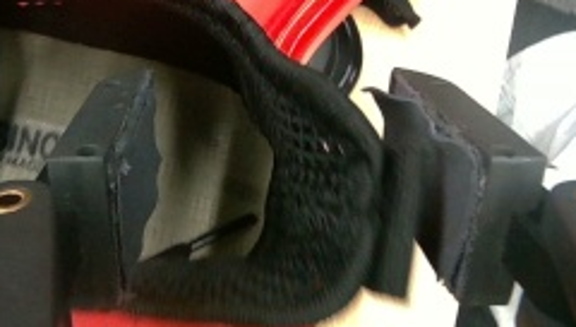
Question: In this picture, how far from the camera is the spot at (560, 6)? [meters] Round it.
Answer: approx. 1.11 m

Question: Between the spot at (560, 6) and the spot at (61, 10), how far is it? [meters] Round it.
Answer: approx. 1.19 m

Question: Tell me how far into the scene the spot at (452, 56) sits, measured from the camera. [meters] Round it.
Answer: approx. 0.52 m

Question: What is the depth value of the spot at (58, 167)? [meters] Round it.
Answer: approx. 0.08 m

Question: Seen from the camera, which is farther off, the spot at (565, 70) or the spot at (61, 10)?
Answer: the spot at (565, 70)

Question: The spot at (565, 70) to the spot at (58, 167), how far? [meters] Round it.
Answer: approx. 0.58 m

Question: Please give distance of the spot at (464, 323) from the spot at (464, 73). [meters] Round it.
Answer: approx. 0.26 m

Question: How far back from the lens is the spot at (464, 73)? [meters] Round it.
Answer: approx. 0.52 m

